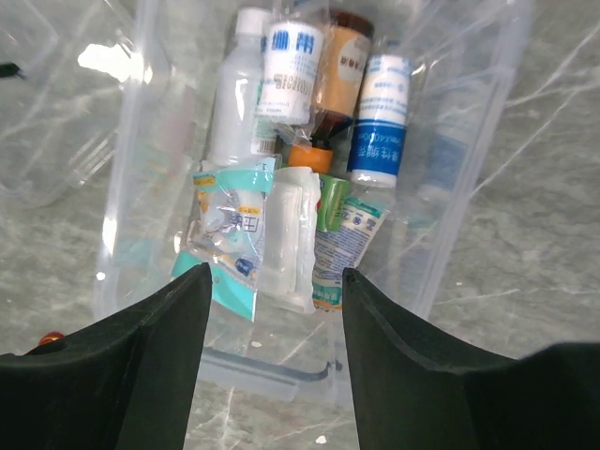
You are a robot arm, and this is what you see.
(1) For my depth test, please say which of point x=292, y=73 and point x=324, y=282 is the farther object.
Solution: point x=324, y=282
(2) Tell me the distance from the viewpoint to point x=254, y=274. In millimetres, please. Digits only.
Solution: 249
(3) Give the range difference of point x=23, y=72 relative to point x=430, y=335. In millimetres, please. Digits only.
Solution: 212
(4) Checking: how far is point x=268, y=131 from my camera right now, in millimetres? Digits only.
Solution: 262
(5) Can you measure point x=292, y=73 to point x=324, y=282, in millimetres? Digits only.
Solution: 135
(6) how far away is point x=95, y=58 from the camera in this shot
In millimetres, please. Digits only.
Solution: 294
